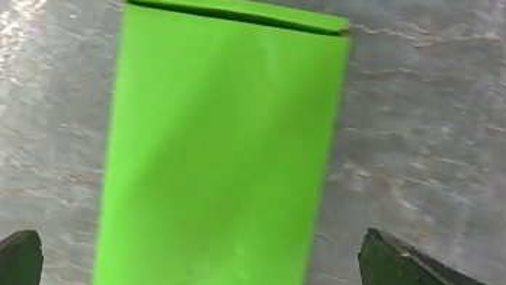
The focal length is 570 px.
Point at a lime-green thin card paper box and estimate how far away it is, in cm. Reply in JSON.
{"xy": [230, 83], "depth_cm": 20.3}
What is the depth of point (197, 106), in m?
0.205
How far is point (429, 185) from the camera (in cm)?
24.1
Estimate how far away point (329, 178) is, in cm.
23.9
